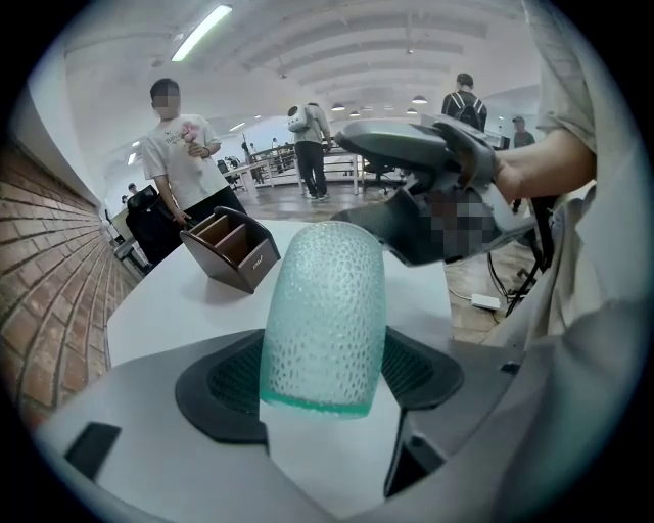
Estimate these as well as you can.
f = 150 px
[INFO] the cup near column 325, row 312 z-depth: 69 mm.
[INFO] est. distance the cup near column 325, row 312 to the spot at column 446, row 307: 215 mm.
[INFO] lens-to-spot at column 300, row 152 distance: 2082 mm.
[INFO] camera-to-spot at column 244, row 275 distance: 232 mm.
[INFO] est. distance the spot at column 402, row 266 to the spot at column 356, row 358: 233 mm.
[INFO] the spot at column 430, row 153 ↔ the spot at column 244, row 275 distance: 273 mm.
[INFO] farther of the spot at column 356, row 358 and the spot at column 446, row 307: The spot at column 446, row 307.
